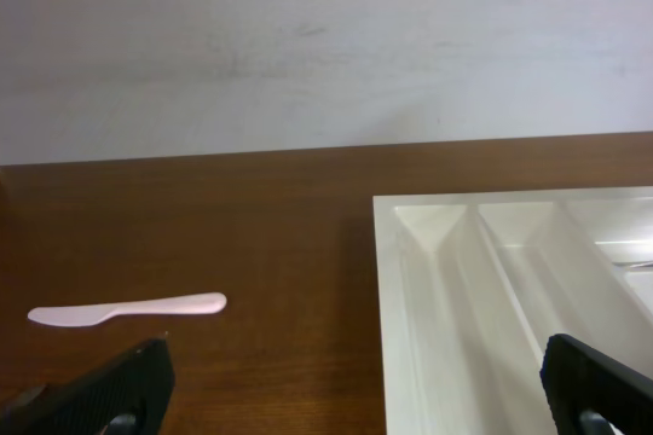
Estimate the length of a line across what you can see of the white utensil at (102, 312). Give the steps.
Physical size ≈ 17.0 cm
Endpoints: (31, 319), (225, 302)
Size in the image = sqrt((225 - 31)^2 + (319 - 302)^2) = 195 px
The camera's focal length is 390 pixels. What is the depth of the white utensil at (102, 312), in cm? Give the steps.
Depth = focal length * physical size / size in the image = 390 * 17.0 / 195 = 34.0 cm
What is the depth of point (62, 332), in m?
0.324
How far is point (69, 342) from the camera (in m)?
0.315
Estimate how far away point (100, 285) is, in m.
0.370
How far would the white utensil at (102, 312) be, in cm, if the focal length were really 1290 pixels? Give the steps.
Depth = focal length * physical size / size in the image = 1290 * 17.0 / 195 = 112.5 cm
